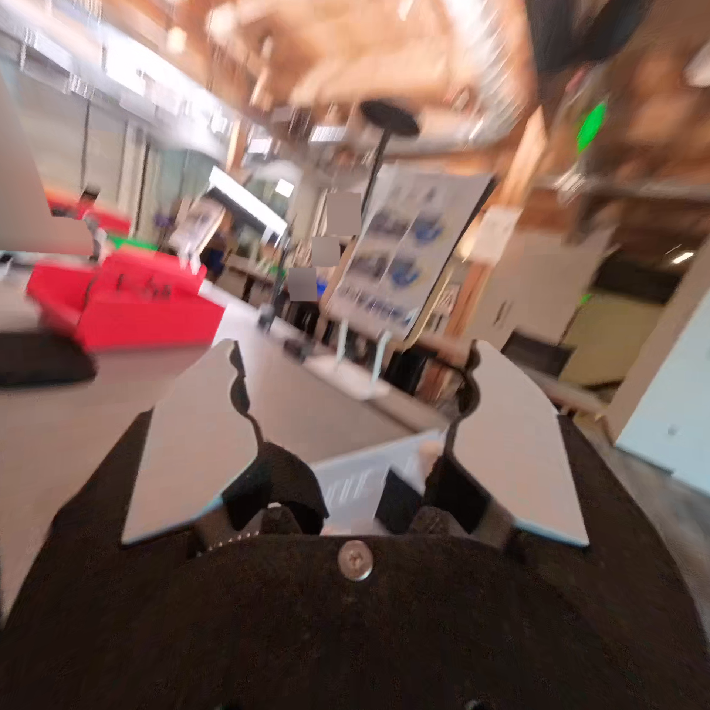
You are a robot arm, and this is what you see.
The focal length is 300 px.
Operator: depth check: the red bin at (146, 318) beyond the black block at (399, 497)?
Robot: yes
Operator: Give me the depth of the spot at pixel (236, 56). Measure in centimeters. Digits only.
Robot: 410.6
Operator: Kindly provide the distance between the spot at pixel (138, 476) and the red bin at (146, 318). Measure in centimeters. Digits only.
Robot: 64.0
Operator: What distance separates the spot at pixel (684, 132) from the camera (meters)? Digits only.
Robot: 2.858
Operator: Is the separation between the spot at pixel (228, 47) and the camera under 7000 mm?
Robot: yes
